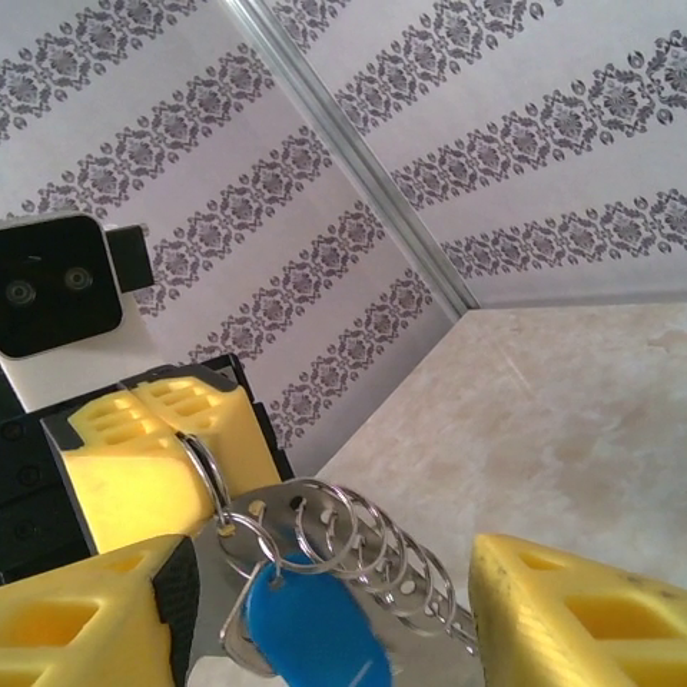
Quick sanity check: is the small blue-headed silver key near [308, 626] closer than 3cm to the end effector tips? No
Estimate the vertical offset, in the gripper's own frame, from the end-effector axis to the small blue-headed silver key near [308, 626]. Down by 3.7cm
